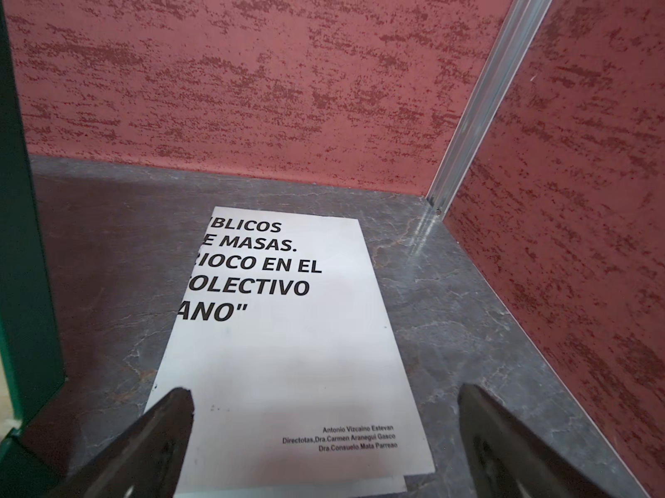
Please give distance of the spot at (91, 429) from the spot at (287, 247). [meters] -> 0.175 meters.
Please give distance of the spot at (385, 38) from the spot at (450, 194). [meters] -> 0.269 meters.
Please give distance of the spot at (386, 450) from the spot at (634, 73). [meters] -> 0.397 meters.
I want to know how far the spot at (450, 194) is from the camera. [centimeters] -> 52.6 centimeters.
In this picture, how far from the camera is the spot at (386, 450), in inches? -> 6.1 inches.
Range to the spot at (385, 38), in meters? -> 0.384 meters.
